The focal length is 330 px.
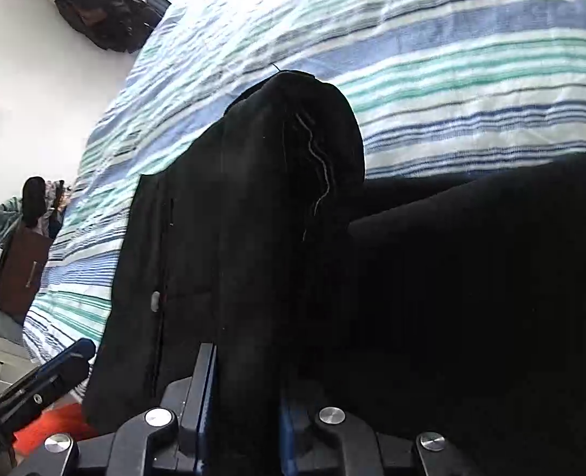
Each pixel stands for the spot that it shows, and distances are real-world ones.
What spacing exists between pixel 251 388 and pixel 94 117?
2.585 metres

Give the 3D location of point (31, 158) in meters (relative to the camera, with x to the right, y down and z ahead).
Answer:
(-1.663, -0.577, 1.653)

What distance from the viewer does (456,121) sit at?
163 millimetres

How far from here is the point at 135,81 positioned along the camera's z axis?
0.758m

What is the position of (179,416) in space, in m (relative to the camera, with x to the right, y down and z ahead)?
(-0.028, 0.046, 0.074)

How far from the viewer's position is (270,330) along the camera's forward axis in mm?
94

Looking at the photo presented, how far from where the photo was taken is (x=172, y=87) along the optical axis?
1.695 ft

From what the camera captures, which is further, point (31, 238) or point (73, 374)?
point (31, 238)

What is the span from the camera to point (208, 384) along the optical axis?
0.288 feet

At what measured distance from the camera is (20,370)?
1.510 metres

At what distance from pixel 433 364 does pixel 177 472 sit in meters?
0.094

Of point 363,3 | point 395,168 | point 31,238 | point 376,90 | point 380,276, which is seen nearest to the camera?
point 380,276

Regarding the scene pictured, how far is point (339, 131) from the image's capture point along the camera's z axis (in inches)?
4.69

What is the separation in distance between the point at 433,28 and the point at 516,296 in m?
0.220

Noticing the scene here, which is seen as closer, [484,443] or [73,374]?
[484,443]

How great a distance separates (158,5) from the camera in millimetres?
2104

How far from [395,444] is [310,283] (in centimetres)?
6.2

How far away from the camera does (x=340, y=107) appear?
0.119 meters

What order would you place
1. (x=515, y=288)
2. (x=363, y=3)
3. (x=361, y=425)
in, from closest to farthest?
(x=361, y=425)
(x=515, y=288)
(x=363, y=3)

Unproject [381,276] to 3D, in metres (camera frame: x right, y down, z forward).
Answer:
(0.035, 0.014, 0.128)

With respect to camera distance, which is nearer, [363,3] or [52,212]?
[363,3]

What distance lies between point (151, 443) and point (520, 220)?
0.128 metres

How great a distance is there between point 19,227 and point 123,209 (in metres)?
1.392
